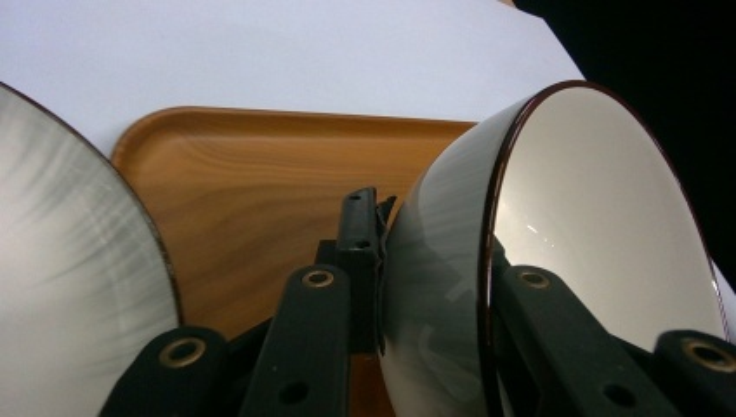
From where this photo was taken, how far away is the point at (493,172) (centimeters)? 8.1
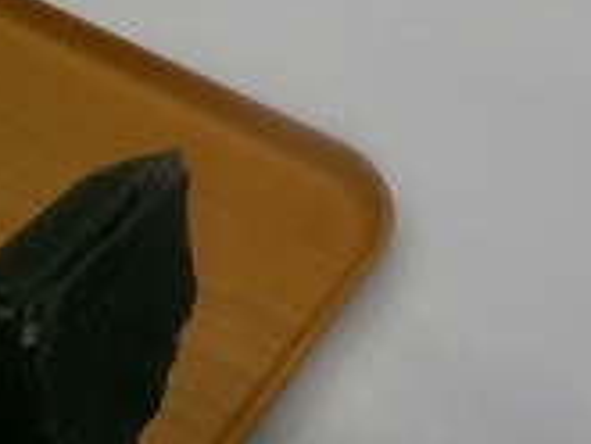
From where this photo was taken, how far away is the point at (320,105) (centimeters)? 29.6
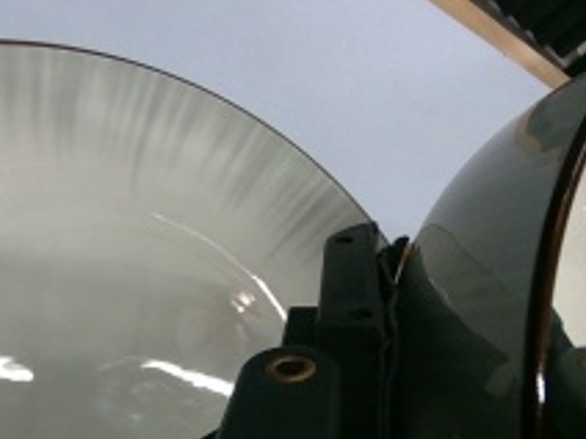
From where this photo was taken, how far away is the point at (31,379) (centimeters)? 14.1
